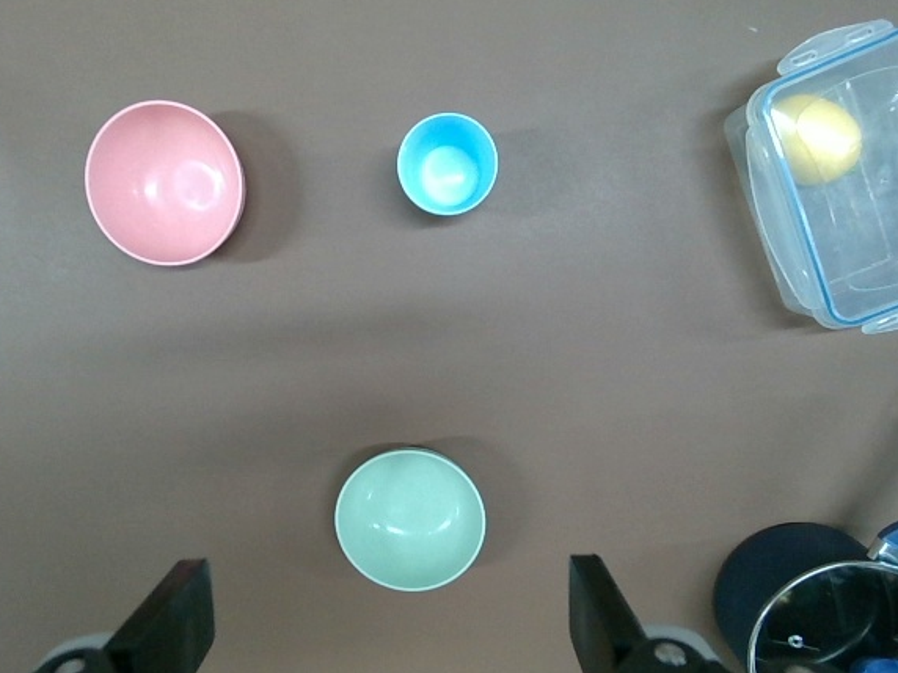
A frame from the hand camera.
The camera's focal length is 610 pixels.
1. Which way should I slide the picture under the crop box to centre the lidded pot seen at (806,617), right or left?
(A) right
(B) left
B
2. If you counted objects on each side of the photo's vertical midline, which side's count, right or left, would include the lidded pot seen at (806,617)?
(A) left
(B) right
B
